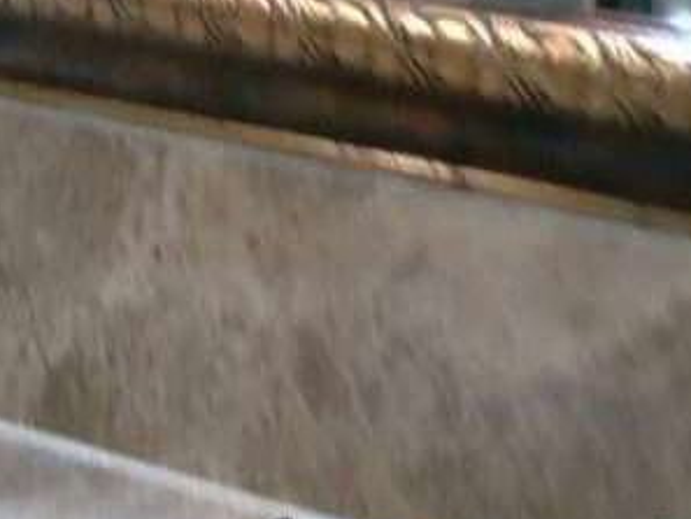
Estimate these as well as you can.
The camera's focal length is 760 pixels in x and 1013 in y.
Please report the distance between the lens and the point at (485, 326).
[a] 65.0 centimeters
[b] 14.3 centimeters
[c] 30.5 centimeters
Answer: [c] 30.5 centimeters
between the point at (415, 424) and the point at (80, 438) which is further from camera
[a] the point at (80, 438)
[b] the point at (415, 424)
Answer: [a] the point at (80, 438)
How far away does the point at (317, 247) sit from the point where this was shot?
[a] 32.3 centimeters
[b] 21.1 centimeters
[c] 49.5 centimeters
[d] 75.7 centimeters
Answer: [a] 32.3 centimeters
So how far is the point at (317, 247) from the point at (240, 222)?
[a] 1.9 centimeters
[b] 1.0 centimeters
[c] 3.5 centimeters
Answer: [c] 3.5 centimeters
